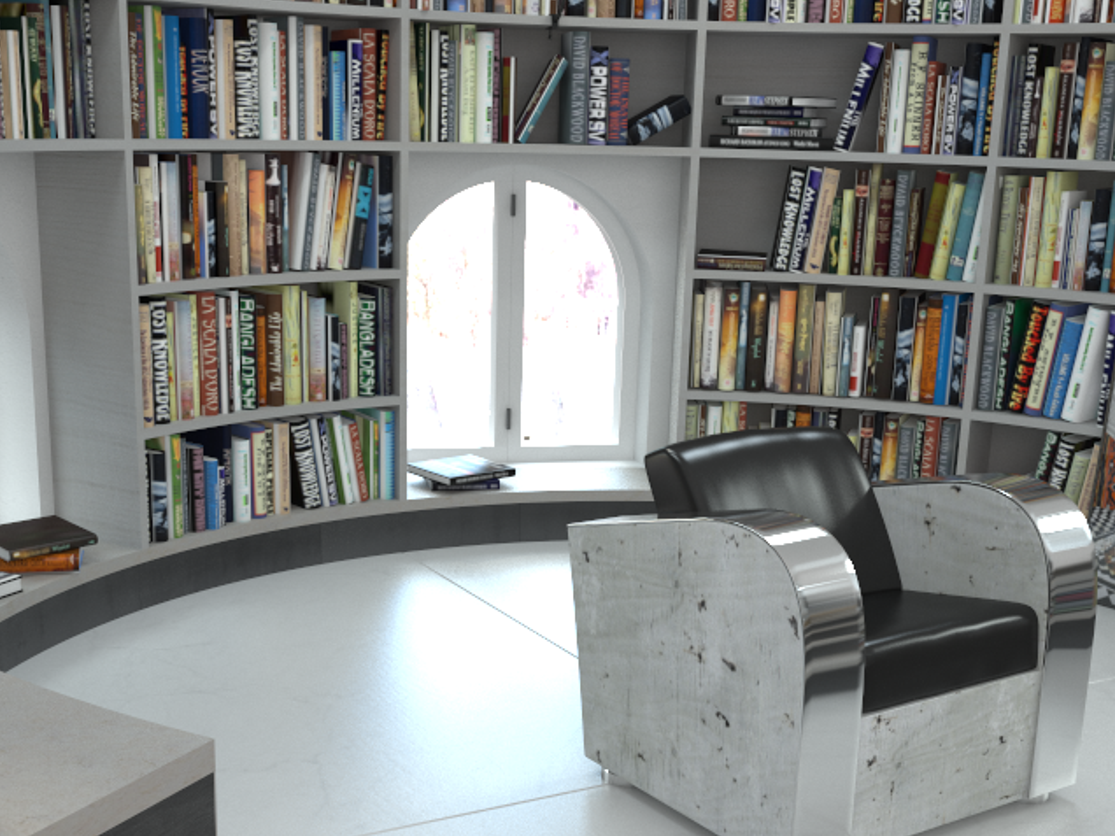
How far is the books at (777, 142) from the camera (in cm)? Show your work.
Edges: (710, 141), (830, 144)
Actual size ≈ 38.9 cm
Apparent size = √((830 - 710)² + (144 - 141)²) = 120 px
Focal length ≈ 1550 px
Depth = focal length · actual size / apparent size = 1550 · 38.9 / 120 = 502.5 cm
